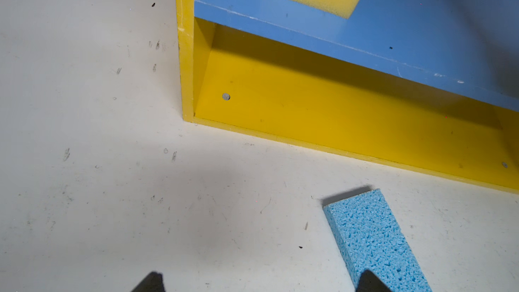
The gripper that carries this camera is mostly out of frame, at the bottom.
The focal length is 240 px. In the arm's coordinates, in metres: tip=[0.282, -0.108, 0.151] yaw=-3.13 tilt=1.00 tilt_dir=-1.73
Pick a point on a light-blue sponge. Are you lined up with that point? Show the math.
Light-blue sponge: at (379, 247)
Where the gripper would land if lowered vertically: (218, 285)
Error right in the picture: about 0.164 m
Error up in the picture: about 0.032 m
Picture right, in the arm's axes = (cos(yaw), sin(yaw)) = (cos(-3.13), sin(-3.13)) = (-1.000, -0.012)
Picture up, in the arm's axes = (-sin(yaw), cos(yaw)) = (0.012, -1.000)
Move = error right * picture right + error up * picture up = 0.164 * (-1.000, -0.012) + 0.032 * (0.012, -1.000) = (-0.164, -0.034) m
Target = tip + move = (0.282, -0.108) + (-0.164, -0.034) = (0.118, -0.142) m
Length of the move = sqrt((-0.164)^2 + (-0.034)^2) = 0.167 m
Lined up (within 0.02 m)? 0.167 >= 0.02, so no
